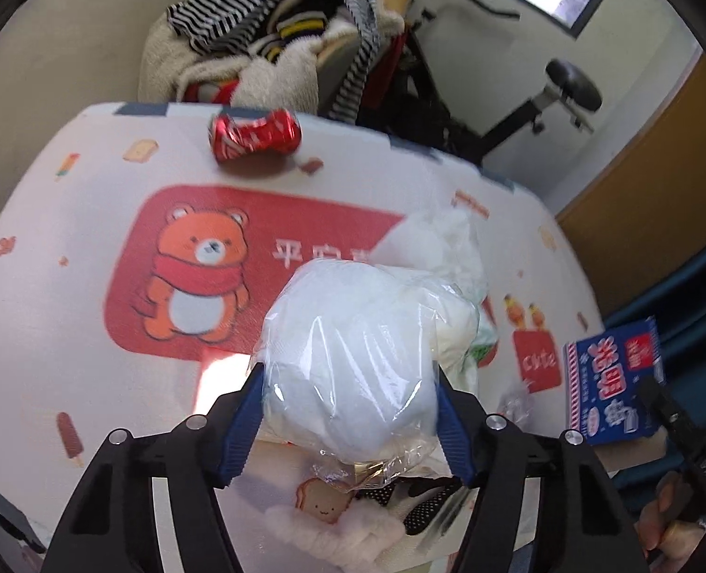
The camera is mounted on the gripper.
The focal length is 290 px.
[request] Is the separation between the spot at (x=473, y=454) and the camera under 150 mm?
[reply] Yes
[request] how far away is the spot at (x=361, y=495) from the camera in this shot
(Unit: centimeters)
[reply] 16.3
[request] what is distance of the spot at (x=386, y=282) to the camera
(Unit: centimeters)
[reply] 13.0
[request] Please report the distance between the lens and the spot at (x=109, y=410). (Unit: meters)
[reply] 0.139
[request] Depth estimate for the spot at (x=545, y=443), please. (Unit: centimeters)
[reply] 6.4
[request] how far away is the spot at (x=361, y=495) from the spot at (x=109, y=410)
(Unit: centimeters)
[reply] 19.4
